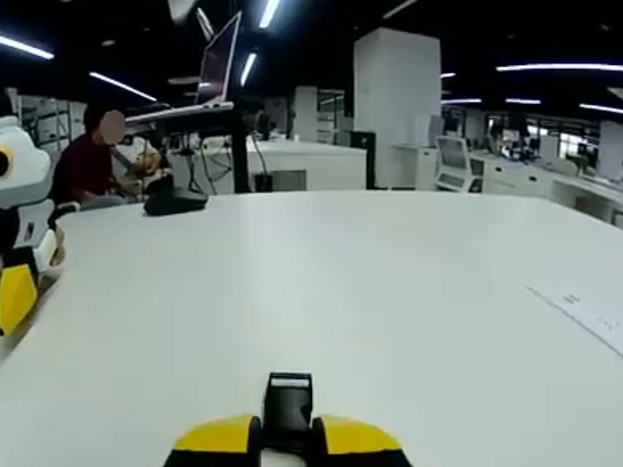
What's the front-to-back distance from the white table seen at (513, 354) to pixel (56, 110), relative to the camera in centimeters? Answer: 421.4 centimetres
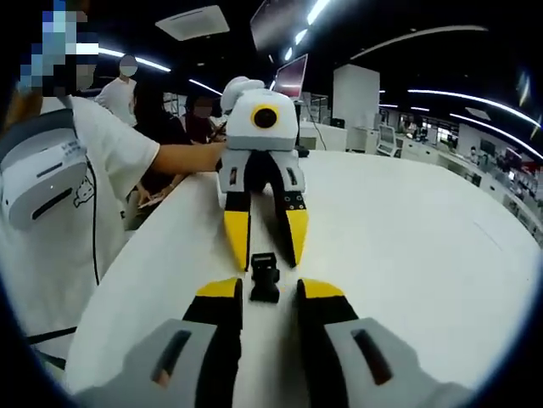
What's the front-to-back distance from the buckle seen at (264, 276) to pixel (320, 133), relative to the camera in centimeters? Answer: 170.7 centimetres
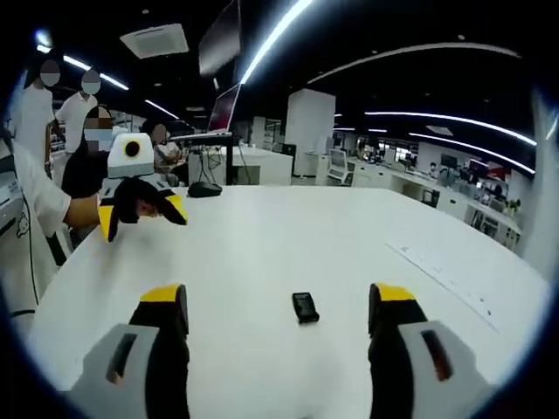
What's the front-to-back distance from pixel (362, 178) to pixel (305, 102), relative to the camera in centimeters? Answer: 158.6 centimetres
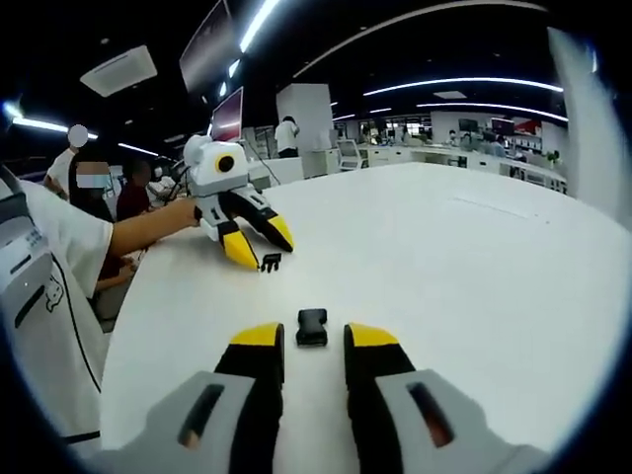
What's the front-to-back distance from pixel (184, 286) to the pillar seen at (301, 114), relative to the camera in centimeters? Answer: 414.7 centimetres
